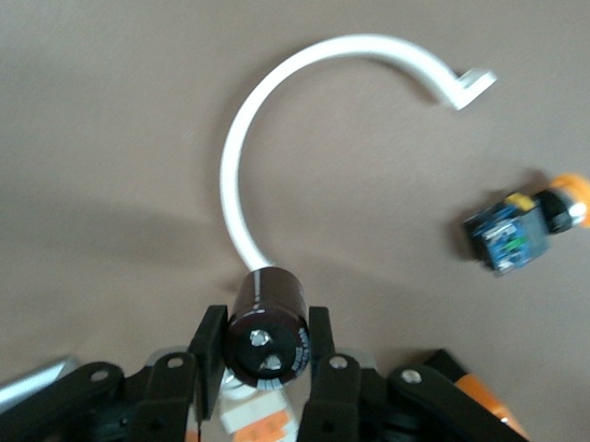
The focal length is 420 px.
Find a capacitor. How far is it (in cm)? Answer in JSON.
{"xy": [265, 324], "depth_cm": 13.6}
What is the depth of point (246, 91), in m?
0.243
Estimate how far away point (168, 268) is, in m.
0.254
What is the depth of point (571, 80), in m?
0.276
